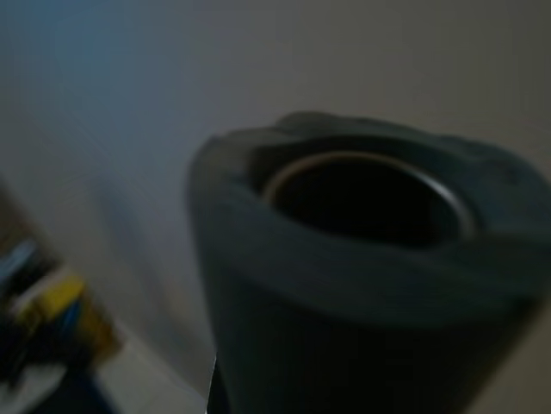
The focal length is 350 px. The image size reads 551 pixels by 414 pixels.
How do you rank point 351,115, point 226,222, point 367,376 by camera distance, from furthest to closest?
point 351,115 > point 226,222 > point 367,376

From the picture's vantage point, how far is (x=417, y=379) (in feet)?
0.273

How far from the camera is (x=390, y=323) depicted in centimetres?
8.0

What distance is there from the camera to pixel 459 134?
0.459ft

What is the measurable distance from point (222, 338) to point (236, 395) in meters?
0.013

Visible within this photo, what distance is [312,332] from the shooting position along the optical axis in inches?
2.94

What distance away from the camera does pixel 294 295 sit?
75mm

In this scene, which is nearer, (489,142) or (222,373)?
(222,373)

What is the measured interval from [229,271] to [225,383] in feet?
0.084

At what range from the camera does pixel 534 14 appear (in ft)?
0.351

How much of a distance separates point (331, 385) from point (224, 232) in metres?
0.051

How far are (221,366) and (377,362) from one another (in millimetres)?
35

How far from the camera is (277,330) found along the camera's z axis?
0.235ft

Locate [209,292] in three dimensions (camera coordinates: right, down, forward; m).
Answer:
(-0.016, 0.022, 0.086)

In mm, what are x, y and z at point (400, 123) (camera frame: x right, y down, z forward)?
(54, -34, 150)

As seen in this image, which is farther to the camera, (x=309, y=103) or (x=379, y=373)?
(x=309, y=103)

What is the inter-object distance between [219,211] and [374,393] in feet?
0.260

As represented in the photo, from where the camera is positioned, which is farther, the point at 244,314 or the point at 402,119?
the point at 402,119

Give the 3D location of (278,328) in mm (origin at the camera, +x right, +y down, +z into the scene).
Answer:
(1, 26, 72)

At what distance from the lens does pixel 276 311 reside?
72 mm

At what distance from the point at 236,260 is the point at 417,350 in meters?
0.049

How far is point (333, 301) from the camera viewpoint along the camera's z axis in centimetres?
7.9

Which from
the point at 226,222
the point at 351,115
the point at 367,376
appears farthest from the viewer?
the point at 351,115
